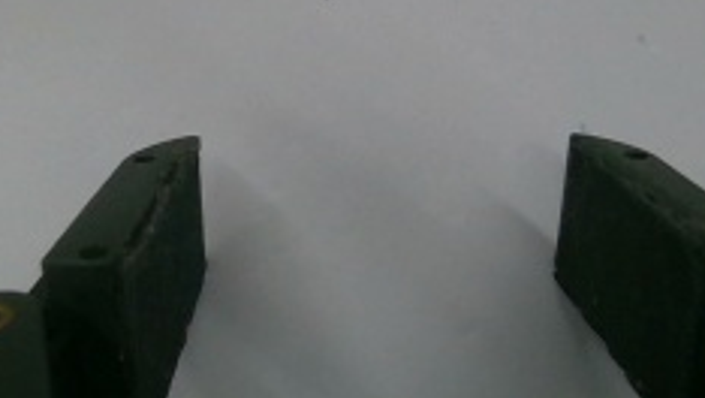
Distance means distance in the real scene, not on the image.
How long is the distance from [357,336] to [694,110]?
0.07m

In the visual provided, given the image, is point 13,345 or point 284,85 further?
point 284,85

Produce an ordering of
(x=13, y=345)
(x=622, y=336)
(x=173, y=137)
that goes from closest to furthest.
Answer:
(x=13, y=345) < (x=622, y=336) < (x=173, y=137)

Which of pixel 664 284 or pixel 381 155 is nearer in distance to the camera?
pixel 664 284

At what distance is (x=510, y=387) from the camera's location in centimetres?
8.7

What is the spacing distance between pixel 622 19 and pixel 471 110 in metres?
0.05

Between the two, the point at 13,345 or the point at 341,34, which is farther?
the point at 341,34

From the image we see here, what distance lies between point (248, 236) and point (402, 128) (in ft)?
0.10

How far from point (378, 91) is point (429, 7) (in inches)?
0.96

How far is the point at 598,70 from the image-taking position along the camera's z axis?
0.364 ft

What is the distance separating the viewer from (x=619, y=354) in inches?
3.11

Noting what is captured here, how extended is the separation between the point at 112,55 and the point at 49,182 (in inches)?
1.03

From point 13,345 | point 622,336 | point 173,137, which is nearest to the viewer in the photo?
point 13,345

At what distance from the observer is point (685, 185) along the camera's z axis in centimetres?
7.5

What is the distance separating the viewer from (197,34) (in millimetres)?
113

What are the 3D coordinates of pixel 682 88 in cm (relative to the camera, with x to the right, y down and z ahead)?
(6.2, -2.1, 12.4)

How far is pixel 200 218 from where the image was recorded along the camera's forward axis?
0.291ft

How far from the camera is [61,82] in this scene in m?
0.10

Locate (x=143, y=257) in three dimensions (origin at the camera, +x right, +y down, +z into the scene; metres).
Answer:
(-0.021, 0.006, 0.066)

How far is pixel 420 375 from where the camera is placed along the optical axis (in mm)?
98

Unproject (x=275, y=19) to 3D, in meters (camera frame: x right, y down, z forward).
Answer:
(-0.014, -0.033, 0.116)

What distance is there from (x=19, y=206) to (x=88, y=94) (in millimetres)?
21

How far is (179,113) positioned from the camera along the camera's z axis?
102mm
